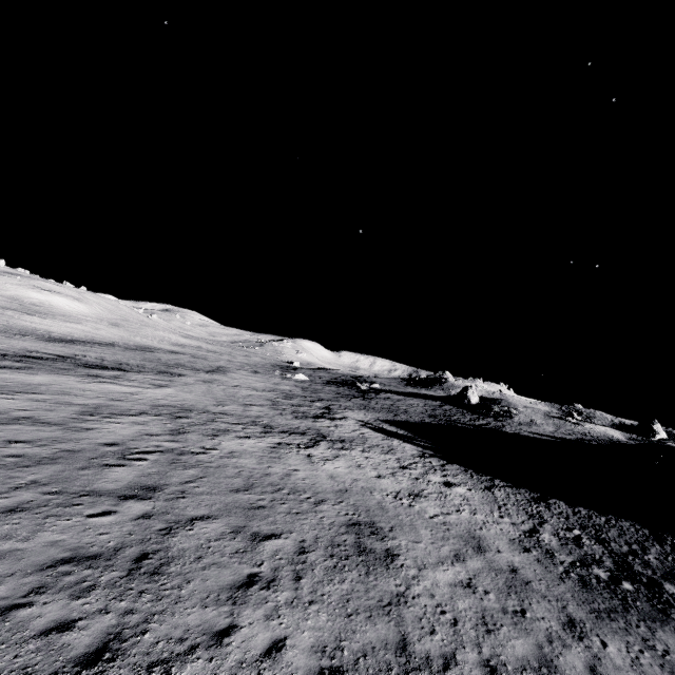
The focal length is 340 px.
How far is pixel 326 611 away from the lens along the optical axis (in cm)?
844

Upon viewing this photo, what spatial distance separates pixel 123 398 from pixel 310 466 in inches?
572

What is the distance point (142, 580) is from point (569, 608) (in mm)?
13078

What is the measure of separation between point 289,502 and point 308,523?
1.61 metres

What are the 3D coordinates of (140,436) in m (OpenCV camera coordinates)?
(-10.02, 5.02, 17.19)

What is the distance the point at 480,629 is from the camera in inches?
361

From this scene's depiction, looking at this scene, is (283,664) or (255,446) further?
(255,446)

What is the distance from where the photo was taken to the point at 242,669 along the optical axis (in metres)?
6.43

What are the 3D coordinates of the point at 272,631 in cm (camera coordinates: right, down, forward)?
(-143, 649, 745)

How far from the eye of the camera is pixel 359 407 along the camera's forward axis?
4788 cm

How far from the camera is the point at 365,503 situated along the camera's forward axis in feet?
51.7

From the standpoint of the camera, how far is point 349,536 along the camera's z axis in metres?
12.4

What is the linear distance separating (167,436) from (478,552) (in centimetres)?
1589

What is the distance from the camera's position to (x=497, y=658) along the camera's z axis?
827 cm

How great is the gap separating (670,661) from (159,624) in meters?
13.8

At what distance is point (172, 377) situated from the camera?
37.3m

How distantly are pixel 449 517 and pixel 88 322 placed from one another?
7703 cm

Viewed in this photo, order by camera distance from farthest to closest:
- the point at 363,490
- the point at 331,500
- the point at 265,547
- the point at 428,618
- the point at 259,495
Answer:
1. the point at 363,490
2. the point at 331,500
3. the point at 259,495
4. the point at 265,547
5. the point at 428,618

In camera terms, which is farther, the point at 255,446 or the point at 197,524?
the point at 255,446

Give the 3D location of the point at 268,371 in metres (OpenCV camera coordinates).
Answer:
(-15.53, 7.71, 75.88)

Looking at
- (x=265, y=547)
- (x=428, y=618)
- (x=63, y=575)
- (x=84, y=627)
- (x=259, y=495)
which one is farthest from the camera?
(x=259, y=495)

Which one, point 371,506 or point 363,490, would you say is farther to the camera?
point 363,490

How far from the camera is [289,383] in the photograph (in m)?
61.8
